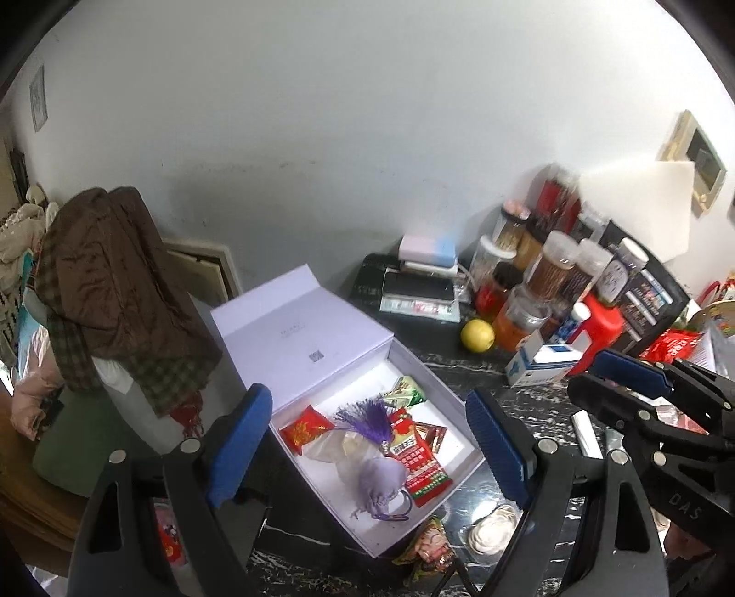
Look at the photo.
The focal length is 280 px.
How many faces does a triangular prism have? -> A triangular prism has five faces.
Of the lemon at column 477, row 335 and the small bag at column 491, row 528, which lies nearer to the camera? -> the small bag
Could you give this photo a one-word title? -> Clutter
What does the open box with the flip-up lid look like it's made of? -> It looks like it's made of stiff cardboard.
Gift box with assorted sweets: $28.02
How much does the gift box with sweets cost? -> The gift box with assorted sweets costs $28.02.
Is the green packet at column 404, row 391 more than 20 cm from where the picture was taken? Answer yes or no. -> yes
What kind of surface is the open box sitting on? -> A black marble-patterned tabletop
